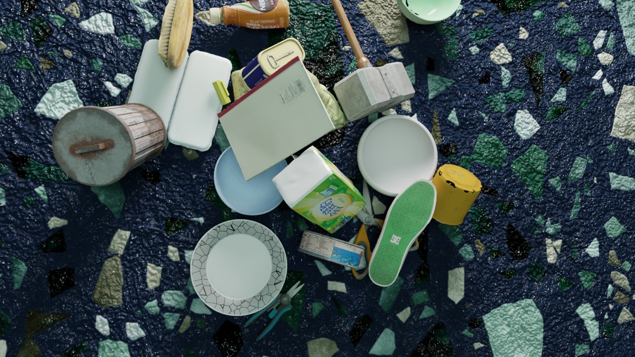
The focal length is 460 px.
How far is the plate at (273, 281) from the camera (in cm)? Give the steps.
Edges: (189, 267), (287, 267)
Physical span parallel to the image plane ≈ 19.5 cm
Apparent span = 287 − 189 = 98 px
Distance from the camera = focal length × physical span / apparent span = 460 × 19.5 / 98 = 91.5 cm
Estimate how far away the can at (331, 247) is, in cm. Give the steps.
Edges: (300, 240), (364, 259)
Physical span parallel to the image plane ≈ 13.4 cm
Apparent span = √((364 − 300)² + (259 − 240)²) = 67 px
Distance from the camera = focal length × physical span / apparent span = 460 × 13.4 / 67 = 92.0 cm
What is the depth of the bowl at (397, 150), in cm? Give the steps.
Edges: (395, 114), (395, 196)
Physical span parallel to the image plane ≈ 17.9 cm
Apparent span = 196 − 114 = 82 px
Distance from the camera = focal length × physical span / apparent span = 460 × 17.9 / 82 = 100.4 cm
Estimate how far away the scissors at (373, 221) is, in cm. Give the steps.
Edges: (363, 179), (363, 278)
Physical span parallel to the image plane ≈ 21.7 cm
Apparent span = 278 − 179 = 99 px
Distance from the camera = focal length × physical span / apparent span = 460 × 21.7 / 99 = 100.8 cm
